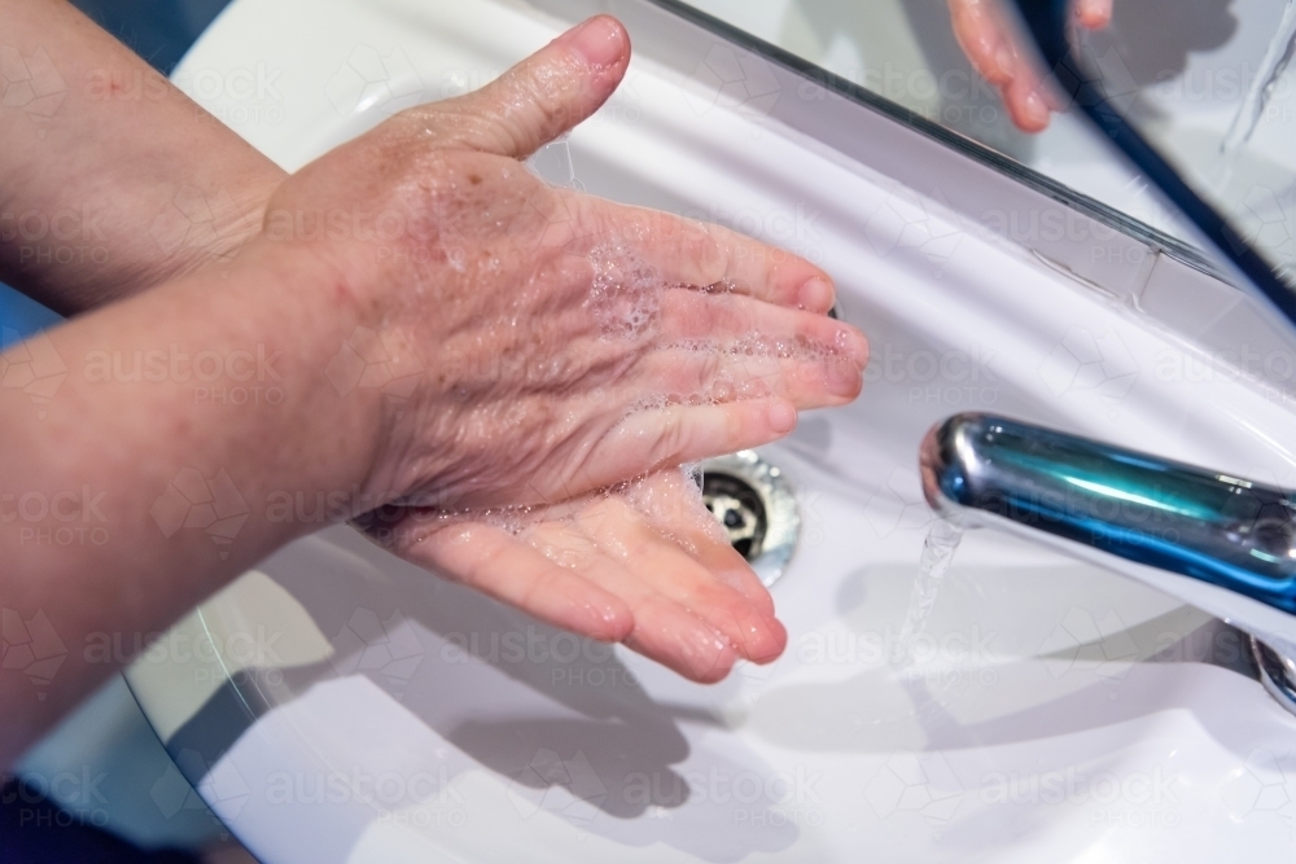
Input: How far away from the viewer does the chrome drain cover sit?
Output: 492 millimeters.
